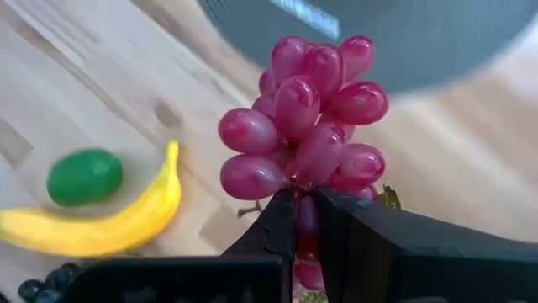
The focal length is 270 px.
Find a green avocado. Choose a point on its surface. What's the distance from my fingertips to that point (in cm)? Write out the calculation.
Where the fingertips would meet: at (300, 198), depth: about 10.9 cm
Green avocado: at (85, 179), depth: about 23.2 cm
Forward = object depth - fingertip depth = 23.2 - 10.9 = 12.3 cm
Right of the fingertips: about -17.3 cm
Down from the fingertips: about 0.5 cm
Total distance = sqrt(forward^2 + right^2 + down^2) = sqrt(12.3^2 + (-17.3)^2 + 0.5^2) = 21.2 cm
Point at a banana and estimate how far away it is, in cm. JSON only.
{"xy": [42, 231], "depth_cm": 24.2}
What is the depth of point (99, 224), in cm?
23.8
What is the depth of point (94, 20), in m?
0.283
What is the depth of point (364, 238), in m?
0.057
